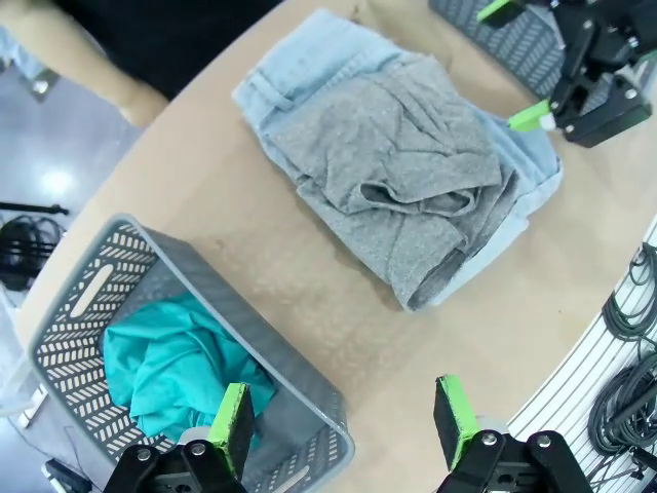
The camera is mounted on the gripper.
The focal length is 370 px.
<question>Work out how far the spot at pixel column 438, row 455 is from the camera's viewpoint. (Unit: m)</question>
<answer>About 0.406 m.</answer>
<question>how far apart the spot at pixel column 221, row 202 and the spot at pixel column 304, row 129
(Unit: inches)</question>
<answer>About 5.4 in.</answer>
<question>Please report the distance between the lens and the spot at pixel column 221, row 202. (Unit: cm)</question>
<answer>About 41.7 cm.</answer>
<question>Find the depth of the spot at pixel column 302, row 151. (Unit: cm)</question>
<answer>About 35.0 cm.</answer>
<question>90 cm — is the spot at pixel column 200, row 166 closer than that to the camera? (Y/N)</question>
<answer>Y.</answer>
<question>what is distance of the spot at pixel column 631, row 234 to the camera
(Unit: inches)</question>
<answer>About 16.1 in.</answer>
